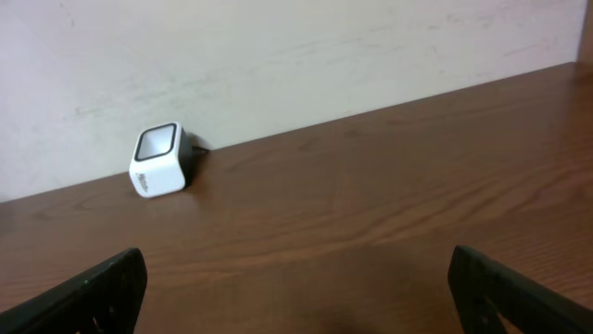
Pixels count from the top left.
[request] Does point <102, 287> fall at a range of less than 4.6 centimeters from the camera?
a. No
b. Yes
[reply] a.
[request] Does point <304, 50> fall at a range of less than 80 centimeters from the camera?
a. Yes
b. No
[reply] a.
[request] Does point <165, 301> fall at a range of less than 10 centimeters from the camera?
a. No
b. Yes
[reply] a.
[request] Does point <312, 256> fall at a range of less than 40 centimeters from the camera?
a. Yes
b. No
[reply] a.
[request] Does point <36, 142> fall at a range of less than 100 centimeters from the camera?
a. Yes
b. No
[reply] a.
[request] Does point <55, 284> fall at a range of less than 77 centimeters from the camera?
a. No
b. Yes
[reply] b.
